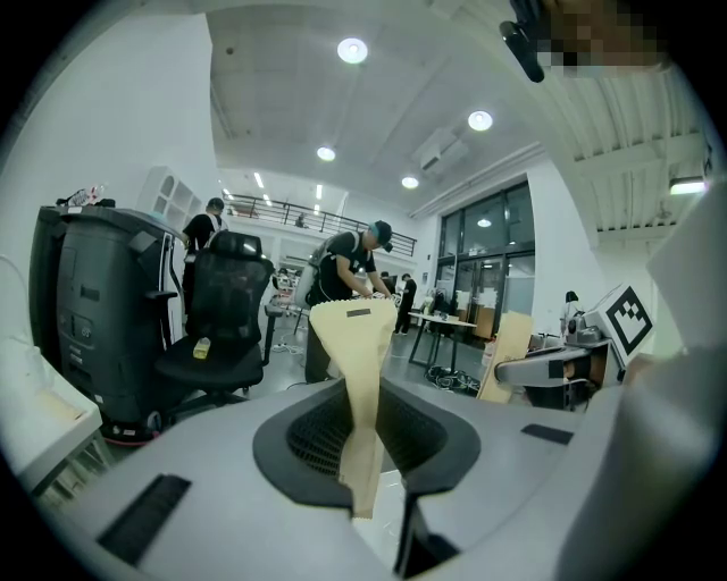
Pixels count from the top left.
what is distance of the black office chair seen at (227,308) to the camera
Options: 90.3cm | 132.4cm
90.3cm

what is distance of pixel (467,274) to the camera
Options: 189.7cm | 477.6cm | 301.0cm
477.6cm

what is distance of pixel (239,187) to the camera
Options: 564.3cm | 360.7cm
564.3cm

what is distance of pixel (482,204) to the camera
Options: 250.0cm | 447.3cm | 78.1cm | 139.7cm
447.3cm

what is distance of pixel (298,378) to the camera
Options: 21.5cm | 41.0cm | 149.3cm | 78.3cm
149.3cm

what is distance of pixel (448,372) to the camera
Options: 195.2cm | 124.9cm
195.2cm

